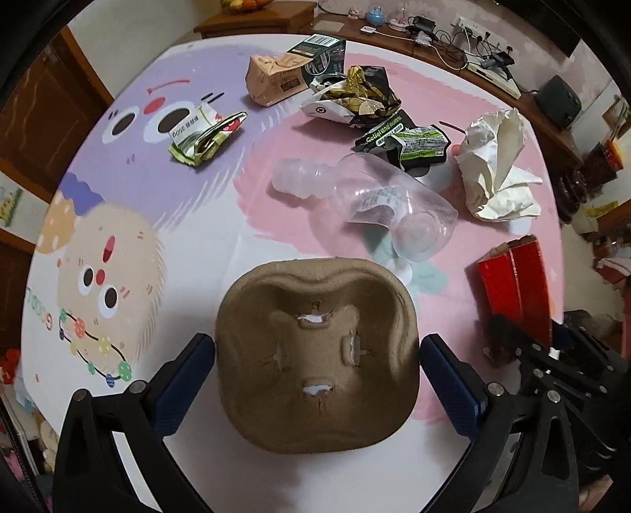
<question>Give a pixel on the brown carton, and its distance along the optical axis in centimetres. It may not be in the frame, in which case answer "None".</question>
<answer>(276, 75), 15.8 centimeters</answer>
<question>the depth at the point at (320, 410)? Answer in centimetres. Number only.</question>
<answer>11.4</answer>
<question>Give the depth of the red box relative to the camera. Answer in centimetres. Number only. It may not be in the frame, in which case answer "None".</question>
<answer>12.8</answer>
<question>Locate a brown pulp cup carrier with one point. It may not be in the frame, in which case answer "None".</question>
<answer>(316, 284)</answer>
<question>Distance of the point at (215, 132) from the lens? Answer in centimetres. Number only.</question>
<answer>15.9</answer>
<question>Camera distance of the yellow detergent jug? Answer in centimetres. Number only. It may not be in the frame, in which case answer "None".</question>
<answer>None</answer>
